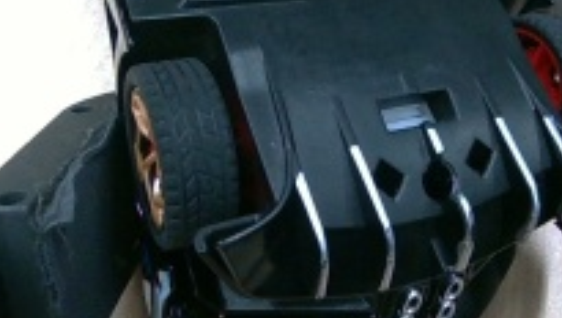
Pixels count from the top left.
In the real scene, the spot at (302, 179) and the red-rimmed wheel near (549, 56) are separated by 4.1 centimetres, point to point.
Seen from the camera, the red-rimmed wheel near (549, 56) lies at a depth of 7.9 centimetres.
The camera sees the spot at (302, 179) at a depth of 6.6 centimetres.
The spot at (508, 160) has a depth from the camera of 7.1 centimetres.
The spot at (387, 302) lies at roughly 8.3 centimetres from the camera.
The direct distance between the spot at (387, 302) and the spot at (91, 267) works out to 4.0 centimetres.
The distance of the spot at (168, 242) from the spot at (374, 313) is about 3.2 centimetres.
